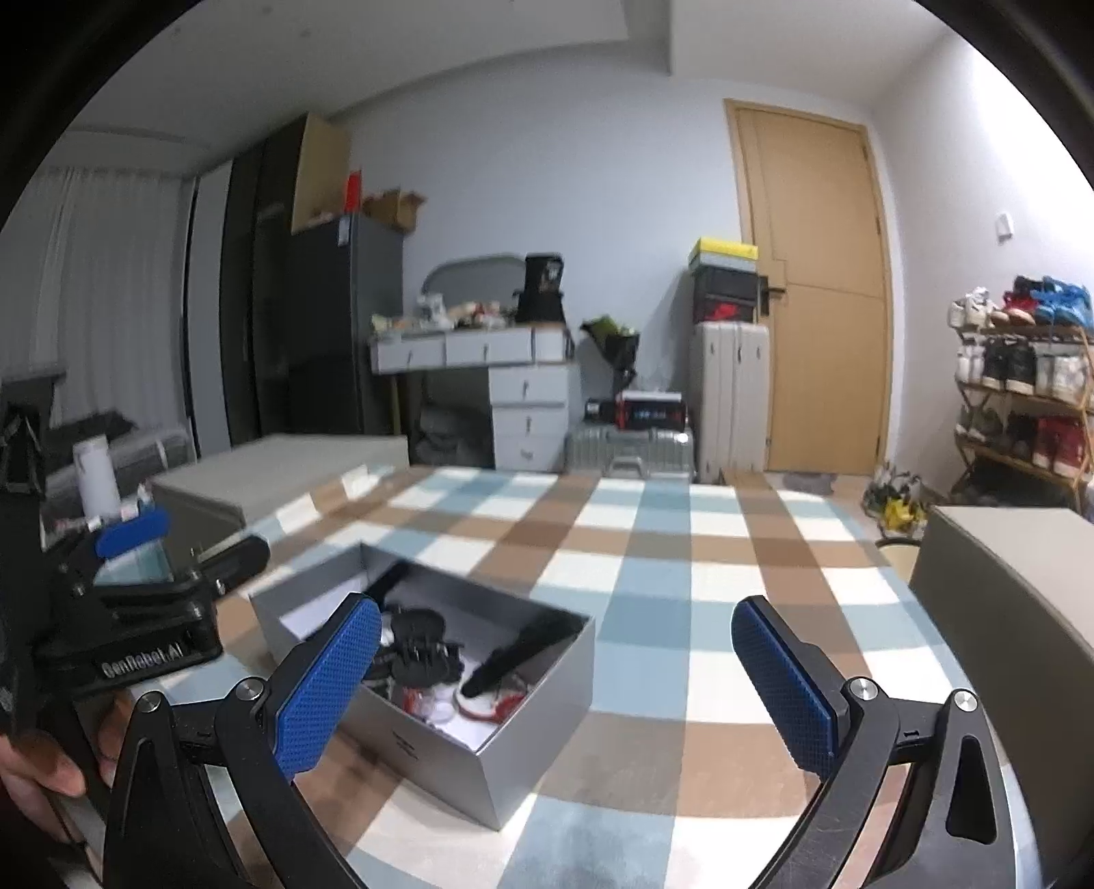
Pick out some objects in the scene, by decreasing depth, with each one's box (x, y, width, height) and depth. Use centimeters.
cardboard box: [362, 189, 64, 45], 188.1 cm
cardboard box: [291, 114, 59, 119], 179.2 cm
white drawer desk: [371, 325, 212, 147], 172.9 cm
black refrigerator: [282, 214, 121, 221], 169.3 cm
wooden door: [728, 103, 163, 372], 160.2 cm
silver suitcase: [690, 322, 80, 161], 153.4 cm
silver suitcase: [566, 423, 129, 60], 150.3 cm
yellow box: [689, 237, 69, 26], 146.9 cm
gray open box: [252, 545, 343, 285], 12.1 cm

